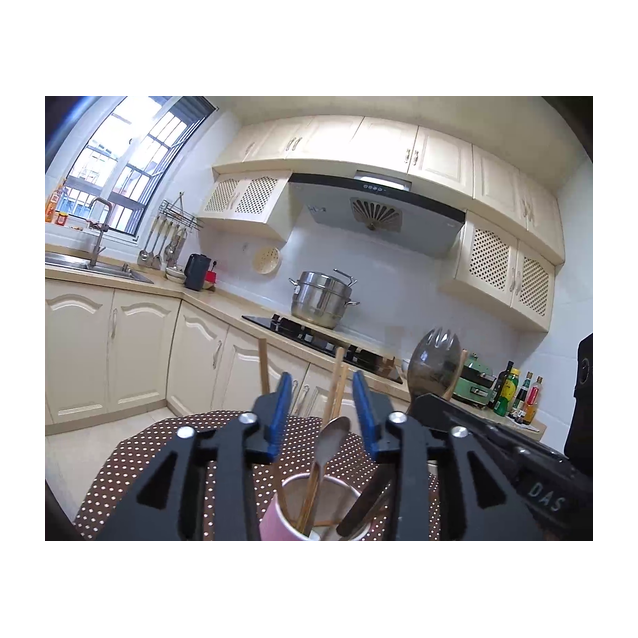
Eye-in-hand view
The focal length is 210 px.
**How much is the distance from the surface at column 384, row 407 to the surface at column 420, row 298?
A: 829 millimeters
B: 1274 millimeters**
B

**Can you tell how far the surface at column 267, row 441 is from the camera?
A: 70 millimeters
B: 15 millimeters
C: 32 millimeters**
A

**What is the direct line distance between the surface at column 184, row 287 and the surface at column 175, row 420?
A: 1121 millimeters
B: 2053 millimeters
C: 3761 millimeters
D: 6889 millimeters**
A

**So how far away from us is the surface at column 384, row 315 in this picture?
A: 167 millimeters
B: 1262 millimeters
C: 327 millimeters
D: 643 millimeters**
B

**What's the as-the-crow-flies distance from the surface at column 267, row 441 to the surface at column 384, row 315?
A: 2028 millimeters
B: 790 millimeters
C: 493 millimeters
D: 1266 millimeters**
D

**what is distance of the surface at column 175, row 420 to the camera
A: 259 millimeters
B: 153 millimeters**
A

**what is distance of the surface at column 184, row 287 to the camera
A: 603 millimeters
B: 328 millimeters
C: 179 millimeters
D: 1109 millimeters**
D

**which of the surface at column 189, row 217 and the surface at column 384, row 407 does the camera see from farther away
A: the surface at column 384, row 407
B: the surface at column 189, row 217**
B

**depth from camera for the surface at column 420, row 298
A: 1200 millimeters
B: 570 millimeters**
A

